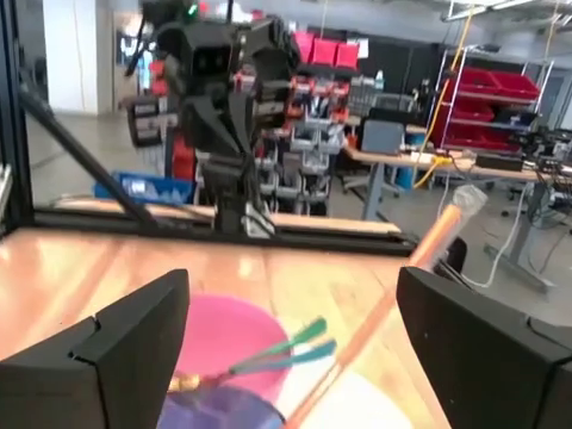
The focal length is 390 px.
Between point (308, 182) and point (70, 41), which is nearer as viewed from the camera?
point (308, 182)

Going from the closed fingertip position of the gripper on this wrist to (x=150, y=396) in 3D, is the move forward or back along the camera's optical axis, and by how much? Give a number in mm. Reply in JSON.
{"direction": "back", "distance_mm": 33}

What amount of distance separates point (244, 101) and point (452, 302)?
1.194 feet

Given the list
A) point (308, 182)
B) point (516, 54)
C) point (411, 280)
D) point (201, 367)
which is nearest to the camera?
point (411, 280)

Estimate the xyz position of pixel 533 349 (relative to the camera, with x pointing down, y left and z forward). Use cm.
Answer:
(2.2, -3.9, 6.4)

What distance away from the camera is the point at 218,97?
412 millimetres

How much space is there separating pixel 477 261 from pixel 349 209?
3.608ft

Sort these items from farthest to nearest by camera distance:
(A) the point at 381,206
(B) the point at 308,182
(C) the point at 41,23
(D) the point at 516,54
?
(D) the point at 516,54 > (C) the point at 41,23 > (A) the point at 381,206 > (B) the point at 308,182

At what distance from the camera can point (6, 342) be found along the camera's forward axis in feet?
1.235

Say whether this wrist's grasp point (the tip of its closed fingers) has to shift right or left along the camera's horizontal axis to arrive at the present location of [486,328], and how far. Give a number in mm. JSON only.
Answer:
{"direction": "right", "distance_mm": 35}

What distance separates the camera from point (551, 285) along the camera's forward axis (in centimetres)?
269.3

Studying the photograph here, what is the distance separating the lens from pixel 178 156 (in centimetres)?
264.7

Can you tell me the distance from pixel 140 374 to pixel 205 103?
0.360 meters

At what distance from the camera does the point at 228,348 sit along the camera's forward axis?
15.09 inches

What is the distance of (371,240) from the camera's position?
2.487 ft

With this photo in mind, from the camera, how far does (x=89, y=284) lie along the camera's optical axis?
19.70 inches

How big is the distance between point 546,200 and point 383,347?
112.85 inches

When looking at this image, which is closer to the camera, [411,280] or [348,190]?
[411,280]

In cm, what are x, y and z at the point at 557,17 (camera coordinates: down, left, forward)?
(-233.4, -319.0, 480.3)

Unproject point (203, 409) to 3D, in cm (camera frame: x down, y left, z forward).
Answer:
(11.6, 4.9, 22.4)

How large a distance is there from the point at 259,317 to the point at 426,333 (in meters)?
0.297

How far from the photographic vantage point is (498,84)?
416.3 cm

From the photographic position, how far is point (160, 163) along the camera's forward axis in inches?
110.74

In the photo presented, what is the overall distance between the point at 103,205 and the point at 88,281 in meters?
0.267

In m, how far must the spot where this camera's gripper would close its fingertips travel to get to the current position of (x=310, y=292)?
0.469

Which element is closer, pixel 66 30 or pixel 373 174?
pixel 373 174

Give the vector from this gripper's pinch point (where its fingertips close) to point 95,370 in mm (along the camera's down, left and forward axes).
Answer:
(4, 30, -55)
